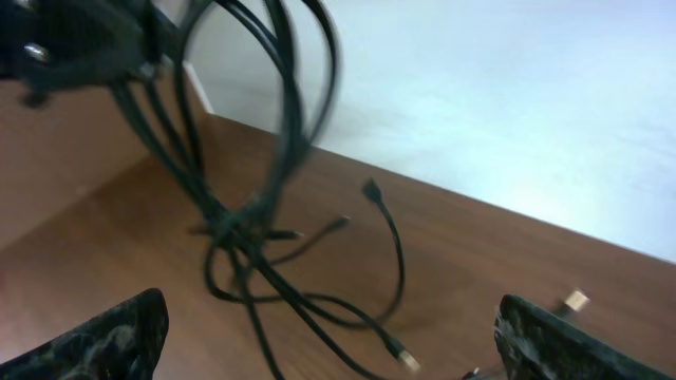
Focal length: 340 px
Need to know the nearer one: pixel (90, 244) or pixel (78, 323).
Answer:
pixel (78, 323)
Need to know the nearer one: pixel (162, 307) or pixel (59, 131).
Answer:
pixel (162, 307)
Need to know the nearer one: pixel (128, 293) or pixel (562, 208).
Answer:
pixel (562, 208)
